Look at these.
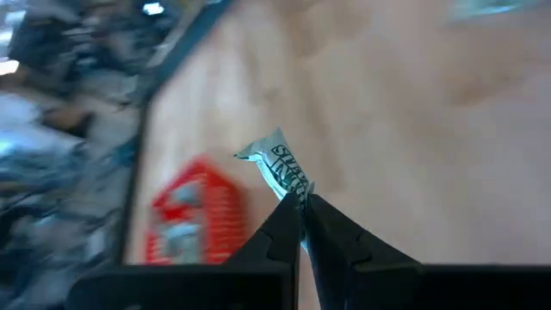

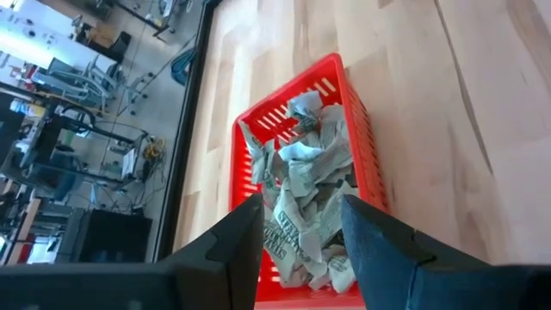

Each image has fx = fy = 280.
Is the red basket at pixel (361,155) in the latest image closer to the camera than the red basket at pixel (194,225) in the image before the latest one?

Yes

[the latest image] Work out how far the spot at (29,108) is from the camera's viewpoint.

238.4 cm

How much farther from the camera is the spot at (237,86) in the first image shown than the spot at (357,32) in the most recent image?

11.5 cm

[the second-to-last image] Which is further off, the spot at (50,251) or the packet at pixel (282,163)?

The spot at (50,251)

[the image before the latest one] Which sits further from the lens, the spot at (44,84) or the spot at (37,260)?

The spot at (44,84)

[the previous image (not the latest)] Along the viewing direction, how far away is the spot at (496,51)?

16.2 cm

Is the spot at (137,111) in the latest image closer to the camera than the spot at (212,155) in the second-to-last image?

No

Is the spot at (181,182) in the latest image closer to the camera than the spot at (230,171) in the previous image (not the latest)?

No

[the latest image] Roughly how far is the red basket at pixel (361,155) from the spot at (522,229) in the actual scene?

8.4 cm

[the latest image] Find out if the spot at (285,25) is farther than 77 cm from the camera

No

